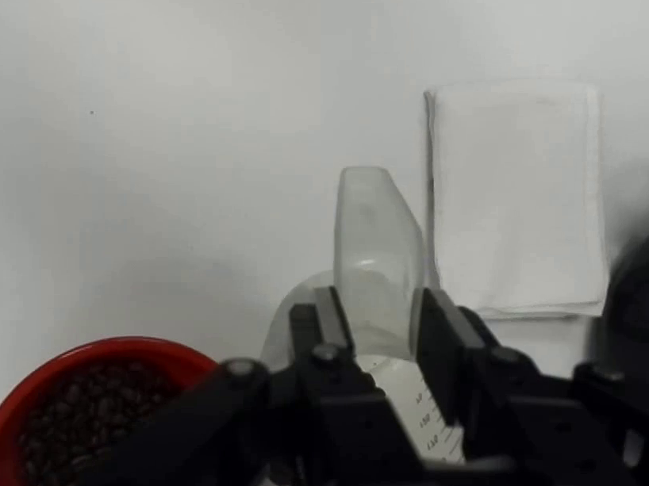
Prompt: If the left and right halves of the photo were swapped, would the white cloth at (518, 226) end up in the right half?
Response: no

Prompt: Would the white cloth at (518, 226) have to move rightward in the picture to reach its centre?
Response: no

